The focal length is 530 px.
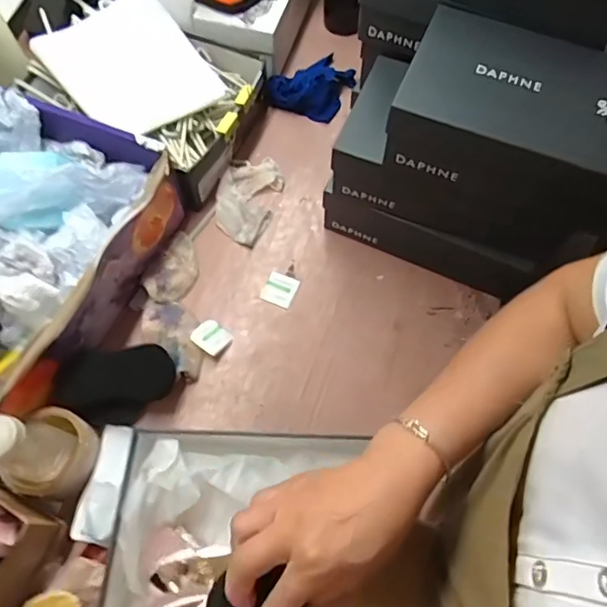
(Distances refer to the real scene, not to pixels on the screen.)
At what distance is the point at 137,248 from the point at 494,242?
45.8 centimetres

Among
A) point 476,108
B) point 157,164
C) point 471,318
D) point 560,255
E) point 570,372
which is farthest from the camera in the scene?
point 471,318

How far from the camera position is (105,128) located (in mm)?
696

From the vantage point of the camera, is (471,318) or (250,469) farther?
(471,318)

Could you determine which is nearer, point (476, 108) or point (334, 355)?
point (476, 108)

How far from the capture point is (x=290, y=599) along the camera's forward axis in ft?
1.096

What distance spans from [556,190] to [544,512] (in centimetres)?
35.5

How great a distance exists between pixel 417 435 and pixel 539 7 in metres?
0.493

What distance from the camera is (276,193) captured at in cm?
82.7

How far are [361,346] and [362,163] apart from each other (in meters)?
0.246

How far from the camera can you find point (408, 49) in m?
0.676

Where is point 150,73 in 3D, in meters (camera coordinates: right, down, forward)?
(-0.250, -0.379, 0.865)

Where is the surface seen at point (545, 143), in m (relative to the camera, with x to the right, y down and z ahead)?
(0.255, -0.169, 0.534)

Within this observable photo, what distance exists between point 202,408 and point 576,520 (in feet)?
1.656

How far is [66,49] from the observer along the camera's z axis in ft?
2.769

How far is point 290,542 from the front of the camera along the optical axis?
34.0 centimetres

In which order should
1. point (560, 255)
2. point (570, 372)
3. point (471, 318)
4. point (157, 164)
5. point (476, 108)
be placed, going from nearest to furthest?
1. point (570, 372)
2. point (476, 108)
3. point (560, 255)
4. point (157, 164)
5. point (471, 318)

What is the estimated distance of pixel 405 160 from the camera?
588mm

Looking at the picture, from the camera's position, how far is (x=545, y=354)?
1.269ft

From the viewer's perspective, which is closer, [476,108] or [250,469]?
[476,108]

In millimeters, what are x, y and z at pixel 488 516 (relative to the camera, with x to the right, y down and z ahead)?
(118, 135, 338)

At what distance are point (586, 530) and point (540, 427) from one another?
0.194 feet

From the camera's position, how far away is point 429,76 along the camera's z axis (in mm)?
549
